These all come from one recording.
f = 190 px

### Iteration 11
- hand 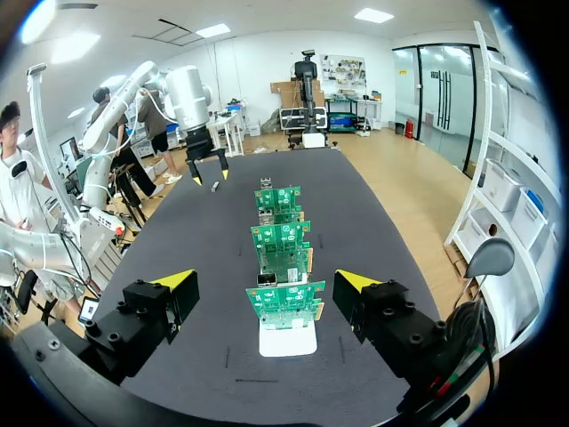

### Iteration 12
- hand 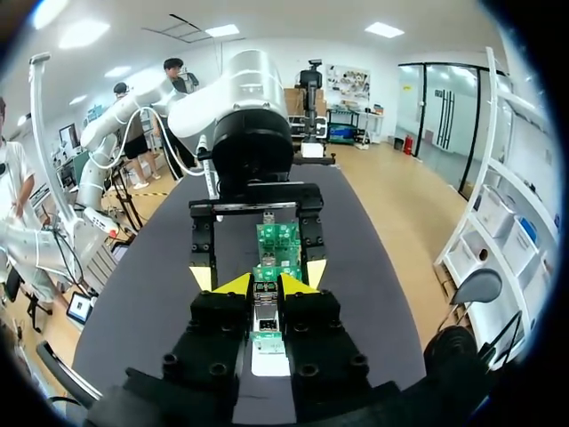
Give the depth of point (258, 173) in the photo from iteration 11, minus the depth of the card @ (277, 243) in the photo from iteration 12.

36.5 cm.

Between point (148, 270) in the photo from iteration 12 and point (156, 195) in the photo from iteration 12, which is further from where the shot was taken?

Point (156, 195) in the photo from iteration 12.

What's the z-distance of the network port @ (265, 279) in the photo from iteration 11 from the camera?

14.1 cm.

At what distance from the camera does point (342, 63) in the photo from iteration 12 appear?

279.6 cm.

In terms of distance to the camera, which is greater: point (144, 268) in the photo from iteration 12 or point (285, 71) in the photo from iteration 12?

Point (285, 71) in the photo from iteration 12.

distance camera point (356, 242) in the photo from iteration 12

41.6 cm.

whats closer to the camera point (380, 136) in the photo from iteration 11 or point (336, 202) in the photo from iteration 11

Point (336, 202) in the photo from iteration 11.

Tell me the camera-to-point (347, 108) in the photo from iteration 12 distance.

336.8 cm.

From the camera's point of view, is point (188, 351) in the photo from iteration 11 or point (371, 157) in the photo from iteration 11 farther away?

Point (371, 157) in the photo from iteration 11.

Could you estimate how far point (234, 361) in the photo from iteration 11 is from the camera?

19.1 cm.

